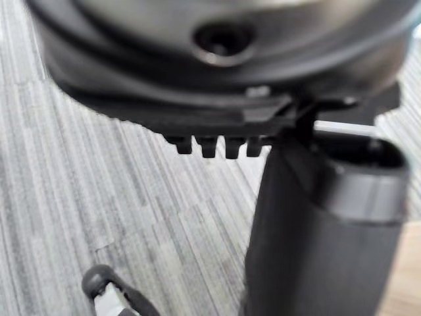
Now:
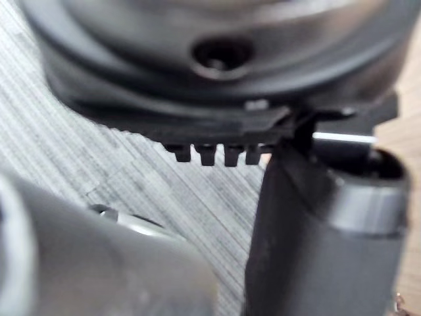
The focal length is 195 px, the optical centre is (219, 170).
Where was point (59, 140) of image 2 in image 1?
[93, 183]
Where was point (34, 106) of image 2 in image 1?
[83, 144]
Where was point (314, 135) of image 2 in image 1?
moved
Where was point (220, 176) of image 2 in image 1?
[235, 267]
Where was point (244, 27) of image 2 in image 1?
moved
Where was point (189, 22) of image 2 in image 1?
moved
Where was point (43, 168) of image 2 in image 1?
[65, 208]
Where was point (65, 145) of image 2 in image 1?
[96, 190]
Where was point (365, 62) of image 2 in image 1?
moved
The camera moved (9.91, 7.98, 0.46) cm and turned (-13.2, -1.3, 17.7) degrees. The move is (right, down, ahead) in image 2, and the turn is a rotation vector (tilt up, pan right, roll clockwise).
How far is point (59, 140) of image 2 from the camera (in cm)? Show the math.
Match in image 1: (93, 183)
Lens distortion: small
Corrected for the turn = (93, 183) rotated by (13.2, 1.3, -17.7) degrees = (103, 175)
Parallax in x = 103 - 59 = 44 px
Pixels from centre = 103 - 219 = -116 px
Depth = (focal length * move right - pixels from centre * move ahead) / parallax = (195 * 9.91 - (-116) * 0.46) / 44 = (1932.45 - (-53.36)) / 44 = 1985.81 / 44 = 45.1 cm
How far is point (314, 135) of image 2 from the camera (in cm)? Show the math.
Match in image 1: it moved, so can't triangulate
Depth ~ 4.6 cm
